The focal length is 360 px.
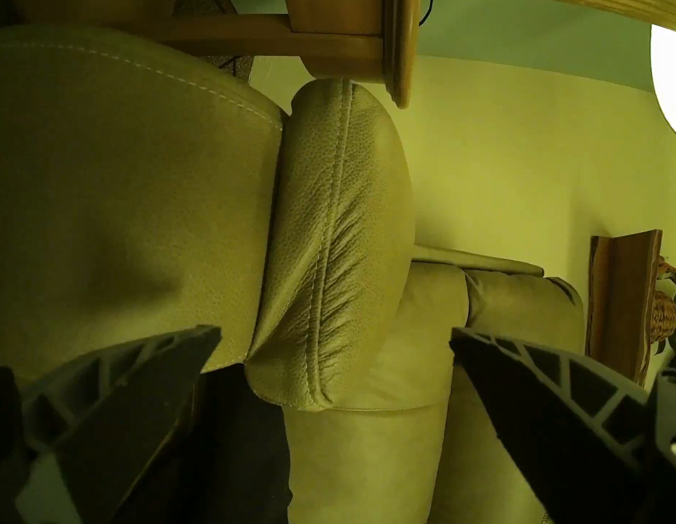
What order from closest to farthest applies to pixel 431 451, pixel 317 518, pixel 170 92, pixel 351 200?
pixel 170 92 < pixel 351 200 < pixel 317 518 < pixel 431 451

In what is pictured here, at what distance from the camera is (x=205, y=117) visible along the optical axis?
0.134 m

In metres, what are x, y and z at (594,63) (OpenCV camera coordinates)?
(0.896, -0.679, 1.049)

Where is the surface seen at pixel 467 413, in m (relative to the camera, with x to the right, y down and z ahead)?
(0.251, 0.295, 0.672)

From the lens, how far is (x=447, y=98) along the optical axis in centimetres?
120.6

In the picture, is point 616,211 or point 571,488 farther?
point 616,211

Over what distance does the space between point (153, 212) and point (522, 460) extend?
0.138 meters

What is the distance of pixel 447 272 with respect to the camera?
0.675 m

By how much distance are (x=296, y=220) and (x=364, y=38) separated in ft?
0.893

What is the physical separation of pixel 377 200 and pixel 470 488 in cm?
71.3

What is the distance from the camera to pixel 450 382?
0.689m

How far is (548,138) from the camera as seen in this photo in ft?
3.786

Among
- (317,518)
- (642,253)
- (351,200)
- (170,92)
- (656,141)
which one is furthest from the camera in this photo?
(656,141)

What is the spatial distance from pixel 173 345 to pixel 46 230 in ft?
0.223

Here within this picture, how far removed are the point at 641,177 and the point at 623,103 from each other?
287 mm

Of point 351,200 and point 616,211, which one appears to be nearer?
point 351,200

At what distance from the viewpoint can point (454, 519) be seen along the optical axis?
0.663m

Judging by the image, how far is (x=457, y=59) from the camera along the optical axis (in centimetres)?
120.9

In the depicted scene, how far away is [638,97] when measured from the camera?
1.113 m

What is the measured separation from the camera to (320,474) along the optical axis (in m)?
0.558

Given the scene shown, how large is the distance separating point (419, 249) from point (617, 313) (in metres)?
0.813

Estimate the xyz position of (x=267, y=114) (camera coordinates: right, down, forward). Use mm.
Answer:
(-34, -70, 162)

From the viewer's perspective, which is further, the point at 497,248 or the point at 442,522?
the point at 497,248
